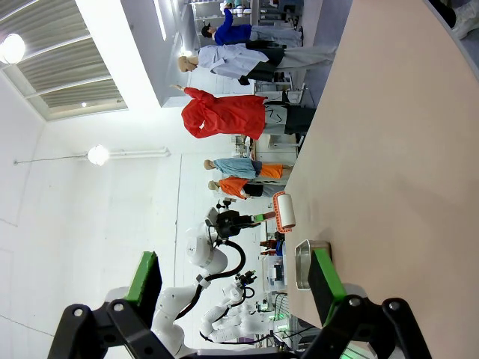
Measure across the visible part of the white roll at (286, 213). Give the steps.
Real span ~ 10.6 cm
Endpoints: (283, 194), (289, 228)
Span in pixels = sqrt((289 - 283)**2 + (228 - 194)**2) = 35 px
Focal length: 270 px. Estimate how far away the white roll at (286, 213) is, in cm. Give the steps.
Distance from the camera = focal length * real span / span in pixels = 270 * 10.6 / 35 = 81.8 cm
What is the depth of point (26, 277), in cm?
322.1
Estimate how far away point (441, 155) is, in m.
0.239
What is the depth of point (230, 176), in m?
5.335
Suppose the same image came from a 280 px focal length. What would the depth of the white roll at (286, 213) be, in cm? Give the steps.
Distance from the camera = focal length * real span / span in pixels = 280 * 10.6 / 35 = 84.8 cm
